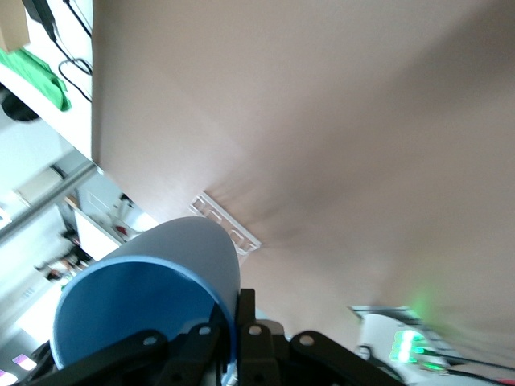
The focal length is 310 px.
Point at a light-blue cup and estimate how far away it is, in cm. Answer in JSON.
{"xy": [162, 283], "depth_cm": 21.0}
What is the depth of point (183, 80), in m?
0.603
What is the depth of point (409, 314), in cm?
73.1
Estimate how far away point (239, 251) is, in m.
0.958
